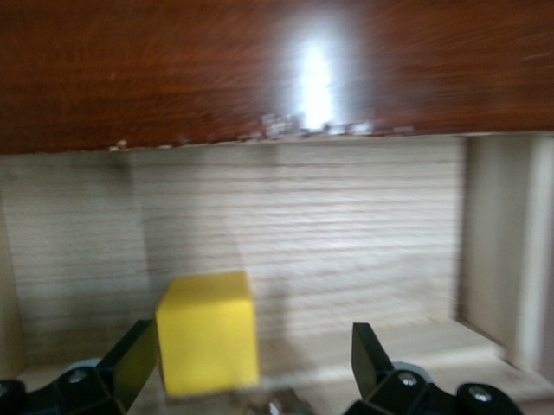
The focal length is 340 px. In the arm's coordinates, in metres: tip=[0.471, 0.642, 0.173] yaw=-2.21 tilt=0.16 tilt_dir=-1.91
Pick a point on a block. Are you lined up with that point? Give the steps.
Block: pixel (208, 333)
Going straight down, the gripper lands at: (256, 327)
Offset right in the picture ≈ -0.024 m
Offset up in the picture ≈ -0.001 m
Picture right, in the arm's axes = (cos(yaw), sin(yaw)) = (cos(-2.21), sin(-2.21)) = (-0.597, -0.803)
Picture up, in the arm's axes = (-sin(yaw), cos(yaw)) = (0.803, -0.597)
Move = offset right · picture right + offset up · picture up = -0.024 · (-0.597, -0.803) + (-0.001) · (0.803, -0.597) = (0.014, 0.020) m
Target = tip + move = (0.471, 0.642) + (0.014, 0.020) = (0.485, 0.662) m
Distance to move = √(0.014² + 0.020²) = 0.024 m
Lined up (within 0.02 m)? 0.024 ≥ 0.02, so no
